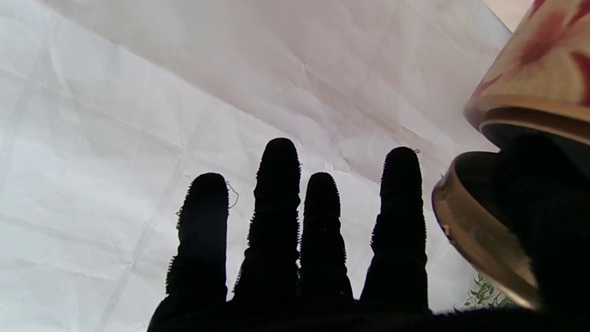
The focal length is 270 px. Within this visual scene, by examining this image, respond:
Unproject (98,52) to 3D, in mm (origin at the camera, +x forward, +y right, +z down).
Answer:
(203, -149, -86)

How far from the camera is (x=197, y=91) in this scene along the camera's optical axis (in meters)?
0.231

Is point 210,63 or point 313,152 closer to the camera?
point 210,63

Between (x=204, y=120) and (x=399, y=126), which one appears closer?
(x=204, y=120)

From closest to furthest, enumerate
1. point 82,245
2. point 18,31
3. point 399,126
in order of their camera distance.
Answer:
point 18,31
point 82,245
point 399,126

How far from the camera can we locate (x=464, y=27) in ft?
0.991

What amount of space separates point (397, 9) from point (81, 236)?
37.0cm

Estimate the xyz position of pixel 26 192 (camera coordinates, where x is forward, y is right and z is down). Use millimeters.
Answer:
(207, -208, 21)

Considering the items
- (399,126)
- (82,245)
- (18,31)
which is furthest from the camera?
(399,126)

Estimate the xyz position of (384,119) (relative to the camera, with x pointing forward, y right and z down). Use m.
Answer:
(0.301, 0.102, -0.053)

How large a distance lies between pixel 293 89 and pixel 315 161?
0.255ft

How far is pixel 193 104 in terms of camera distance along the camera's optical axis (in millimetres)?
232

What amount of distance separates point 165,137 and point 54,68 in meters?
0.088

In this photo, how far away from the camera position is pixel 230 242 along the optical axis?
270mm

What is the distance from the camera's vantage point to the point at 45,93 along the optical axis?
197mm

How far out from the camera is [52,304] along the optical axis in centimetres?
23.0

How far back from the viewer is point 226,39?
22.7 centimetres

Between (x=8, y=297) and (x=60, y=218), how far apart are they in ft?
0.257

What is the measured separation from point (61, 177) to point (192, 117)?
111mm

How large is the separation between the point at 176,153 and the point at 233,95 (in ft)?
0.236

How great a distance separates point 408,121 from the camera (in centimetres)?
31.6

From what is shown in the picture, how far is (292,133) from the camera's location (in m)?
0.266

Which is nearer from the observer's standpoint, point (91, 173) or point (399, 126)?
point (91, 173)
